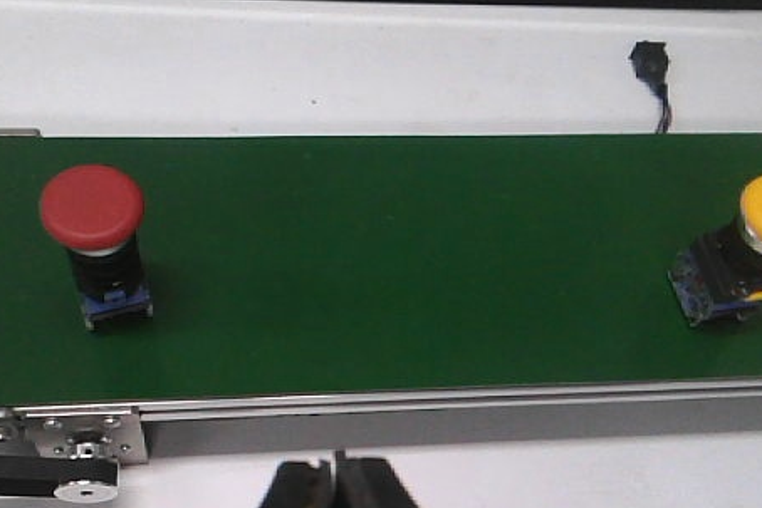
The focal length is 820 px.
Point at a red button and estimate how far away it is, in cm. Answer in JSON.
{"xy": [89, 203], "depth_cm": 30.7}
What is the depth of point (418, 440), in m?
0.431
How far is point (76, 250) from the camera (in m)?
0.310
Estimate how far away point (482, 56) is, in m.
0.566
